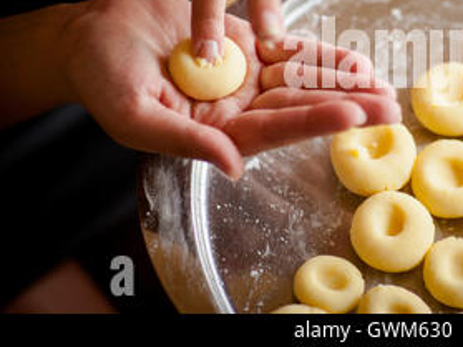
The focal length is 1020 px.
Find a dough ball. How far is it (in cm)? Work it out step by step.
Position in the image: (374, 158)
Endpoints: (332, 163), (415, 153)
Span in the image = √((415 - 332)² + (163 - 153)²) = 84 px
Real span ≈ 3.7 cm
Distance = focal length × real span / span in the image = 1020 × 3.7 / 84 = 44.9 cm
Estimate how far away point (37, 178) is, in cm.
50.8
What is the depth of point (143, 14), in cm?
44.8
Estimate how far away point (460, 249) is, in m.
0.436
